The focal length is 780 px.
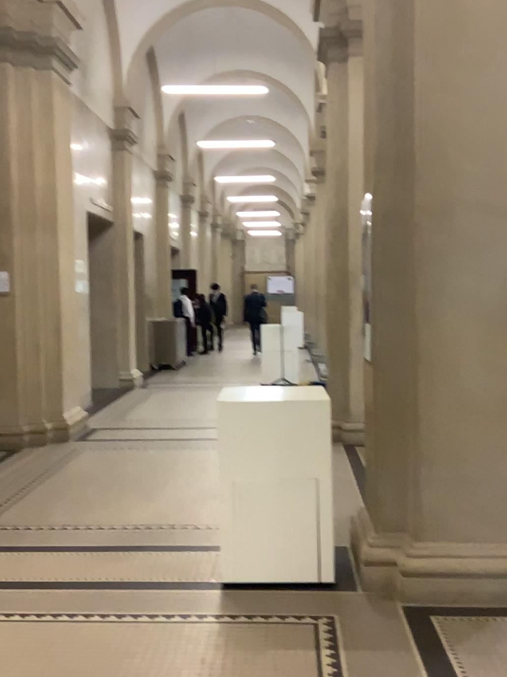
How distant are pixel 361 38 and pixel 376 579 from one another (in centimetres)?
284

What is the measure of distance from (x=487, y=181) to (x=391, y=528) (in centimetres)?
184

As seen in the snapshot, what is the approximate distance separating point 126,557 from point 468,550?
189 cm

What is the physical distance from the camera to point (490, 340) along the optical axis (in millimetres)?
3957

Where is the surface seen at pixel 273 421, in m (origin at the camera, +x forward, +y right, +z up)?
(4.08, 0.10, -0.43)

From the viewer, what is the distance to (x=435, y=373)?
3.97 m

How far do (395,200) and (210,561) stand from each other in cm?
222

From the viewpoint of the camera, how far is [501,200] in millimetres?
3926

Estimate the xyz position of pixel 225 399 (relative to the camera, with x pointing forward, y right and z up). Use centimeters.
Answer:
(422, -15, -33)

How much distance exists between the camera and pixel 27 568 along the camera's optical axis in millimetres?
4295

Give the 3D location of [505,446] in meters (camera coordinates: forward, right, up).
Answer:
(4.01, 1.29, -0.55)

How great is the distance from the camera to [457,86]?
3.85 m

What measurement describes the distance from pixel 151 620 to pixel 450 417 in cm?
176

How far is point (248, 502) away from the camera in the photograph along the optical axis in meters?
4.13

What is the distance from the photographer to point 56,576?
419 cm

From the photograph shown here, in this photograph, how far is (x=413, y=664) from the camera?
3233 mm

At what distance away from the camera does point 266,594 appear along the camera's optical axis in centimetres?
398
